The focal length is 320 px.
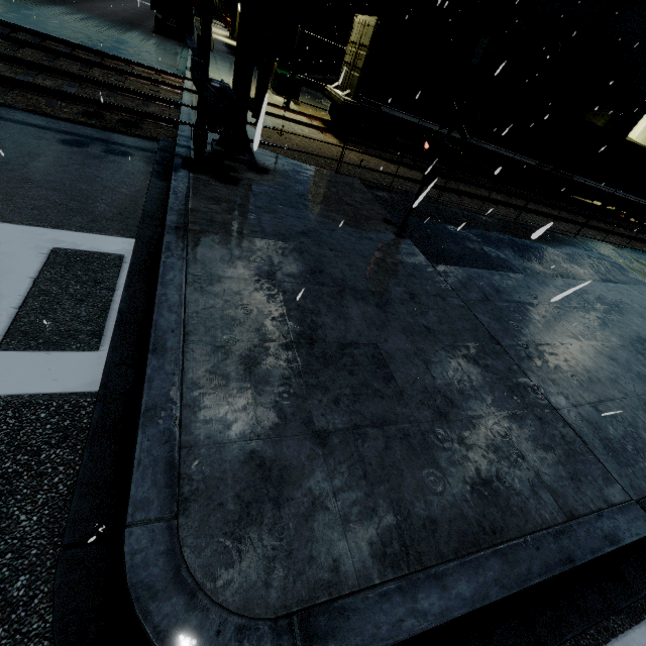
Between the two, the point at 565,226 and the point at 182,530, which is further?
the point at 565,226

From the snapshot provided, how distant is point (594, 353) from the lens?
6406 mm

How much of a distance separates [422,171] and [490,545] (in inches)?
573

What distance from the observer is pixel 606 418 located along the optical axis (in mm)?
4918

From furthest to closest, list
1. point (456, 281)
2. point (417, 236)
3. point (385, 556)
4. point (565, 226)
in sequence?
point (565, 226)
point (417, 236)
point (456, 281)
point (385, 556)

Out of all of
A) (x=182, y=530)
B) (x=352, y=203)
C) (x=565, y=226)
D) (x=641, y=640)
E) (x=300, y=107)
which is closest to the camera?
(x=182, y=530)

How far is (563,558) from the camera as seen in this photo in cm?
303

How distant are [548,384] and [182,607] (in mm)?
5494

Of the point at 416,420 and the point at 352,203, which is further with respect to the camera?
the point at 352,203

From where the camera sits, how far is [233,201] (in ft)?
21.3

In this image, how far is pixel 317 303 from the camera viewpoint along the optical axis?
4.83m

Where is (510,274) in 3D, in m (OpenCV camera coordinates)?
(4.80, -1.26, 8.28)

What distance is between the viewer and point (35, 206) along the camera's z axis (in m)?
4.89

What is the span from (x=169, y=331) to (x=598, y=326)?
9002mm

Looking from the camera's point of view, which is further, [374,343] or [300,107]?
[300,107]

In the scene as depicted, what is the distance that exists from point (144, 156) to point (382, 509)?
8424 mm

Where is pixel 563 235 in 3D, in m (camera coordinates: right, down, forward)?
(10.82, -3.92, 14.52)

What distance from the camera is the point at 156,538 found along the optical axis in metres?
2.22

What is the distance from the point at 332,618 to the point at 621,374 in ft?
22.6

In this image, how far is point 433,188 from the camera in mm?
12562

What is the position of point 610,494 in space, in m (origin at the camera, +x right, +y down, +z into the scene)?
(3.41, 2.03, 3.83)

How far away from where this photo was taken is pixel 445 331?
5348 millimetres

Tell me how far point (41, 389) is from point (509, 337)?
6.62 m
